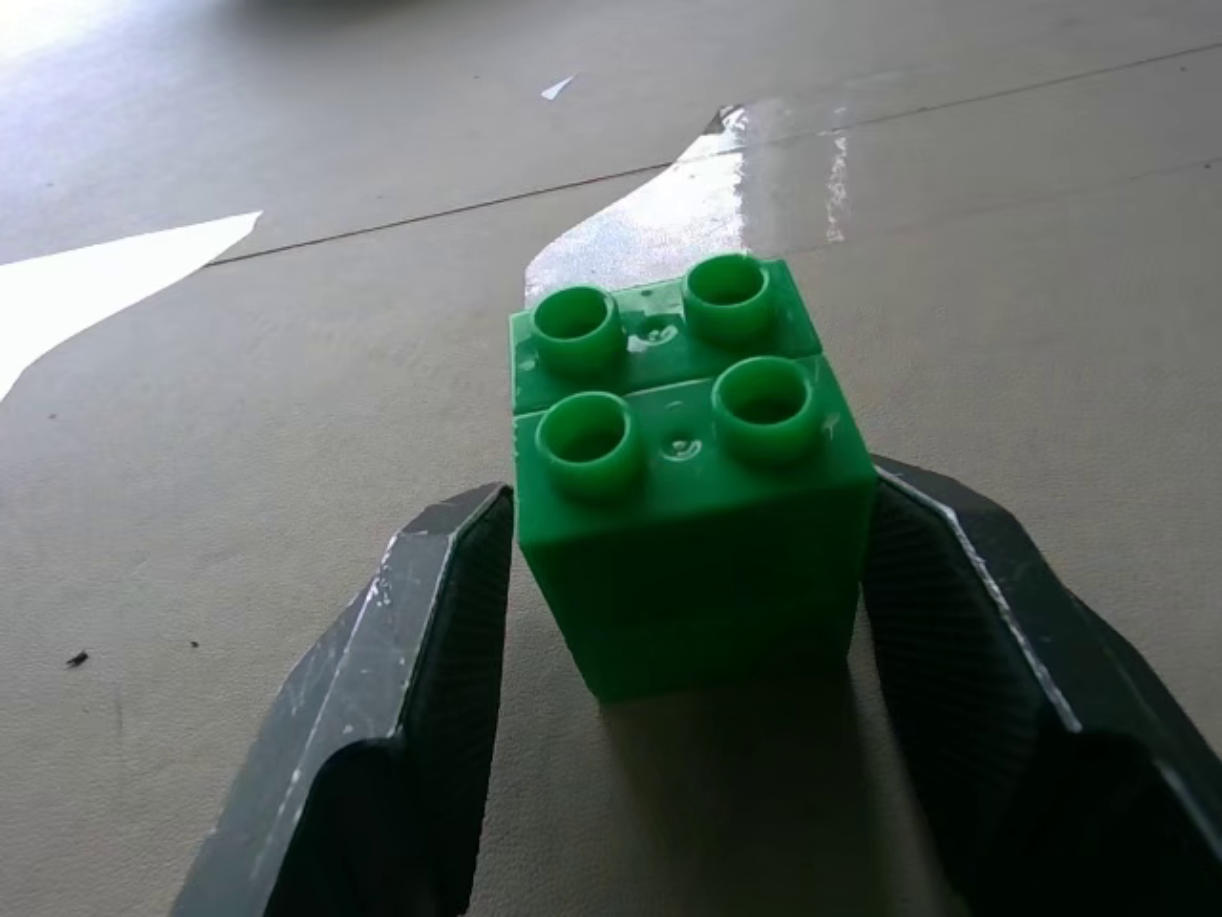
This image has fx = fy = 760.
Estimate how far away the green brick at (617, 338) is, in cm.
9.2
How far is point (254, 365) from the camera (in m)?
0.166
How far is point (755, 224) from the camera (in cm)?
16.4
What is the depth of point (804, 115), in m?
0.191
